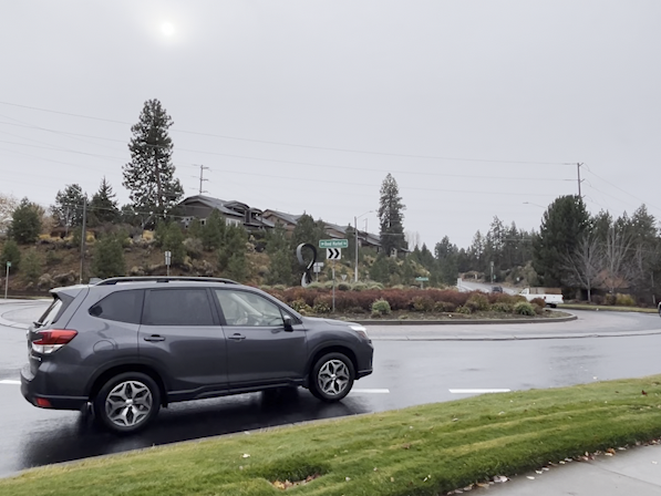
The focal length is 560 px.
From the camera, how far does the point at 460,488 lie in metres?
4.20

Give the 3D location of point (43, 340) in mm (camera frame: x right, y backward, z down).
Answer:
(-3048, -5989, 983)

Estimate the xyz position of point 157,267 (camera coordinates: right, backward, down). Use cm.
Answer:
(-1424, -4645, 160)

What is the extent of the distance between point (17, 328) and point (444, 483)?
17826 millimetres

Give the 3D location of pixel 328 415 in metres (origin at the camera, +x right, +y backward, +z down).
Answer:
(-0.03, -7.11, 2.12)

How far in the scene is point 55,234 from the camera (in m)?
54.5

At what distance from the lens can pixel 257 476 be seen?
4185 millimetres

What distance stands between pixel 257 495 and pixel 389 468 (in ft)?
3.50

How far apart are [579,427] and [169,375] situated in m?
4.40

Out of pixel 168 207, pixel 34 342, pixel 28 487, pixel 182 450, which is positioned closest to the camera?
pixel 28 487

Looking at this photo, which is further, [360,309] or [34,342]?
[360,309]

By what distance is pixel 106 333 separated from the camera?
243 inches

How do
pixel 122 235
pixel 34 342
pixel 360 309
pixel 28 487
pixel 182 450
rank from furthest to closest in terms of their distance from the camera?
pixel 122 235 > pixel 360 309 > pixel 34 342 > pixel 182 450 > pixel 28 487

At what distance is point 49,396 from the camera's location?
5.93 m

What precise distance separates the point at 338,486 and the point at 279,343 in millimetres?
3403

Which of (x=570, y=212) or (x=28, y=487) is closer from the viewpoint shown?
(x=28, y=487)

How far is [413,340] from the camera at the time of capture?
1610 centimetres

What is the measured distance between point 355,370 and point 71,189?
60332 mm

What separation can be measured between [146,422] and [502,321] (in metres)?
17.9

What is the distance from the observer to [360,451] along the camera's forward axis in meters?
4.78

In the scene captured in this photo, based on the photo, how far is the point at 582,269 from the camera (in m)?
49.0

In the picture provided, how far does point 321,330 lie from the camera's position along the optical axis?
7.67 meters

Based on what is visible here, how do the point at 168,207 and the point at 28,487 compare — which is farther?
the point at 168,207
